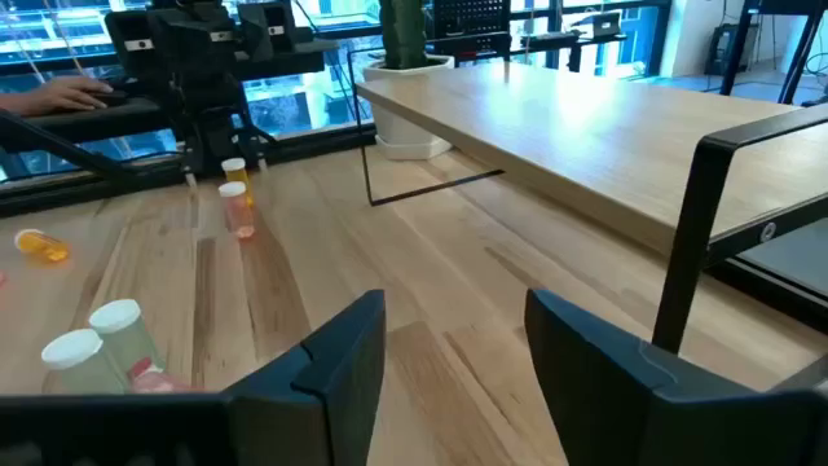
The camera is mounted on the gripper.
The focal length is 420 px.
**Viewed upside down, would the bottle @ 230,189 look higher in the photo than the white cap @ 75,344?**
No

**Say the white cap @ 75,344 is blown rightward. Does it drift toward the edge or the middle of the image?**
The middle

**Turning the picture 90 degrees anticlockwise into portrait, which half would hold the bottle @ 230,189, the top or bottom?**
Bottom

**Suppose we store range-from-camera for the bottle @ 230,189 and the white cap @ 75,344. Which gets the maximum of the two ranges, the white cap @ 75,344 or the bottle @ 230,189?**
The bottle

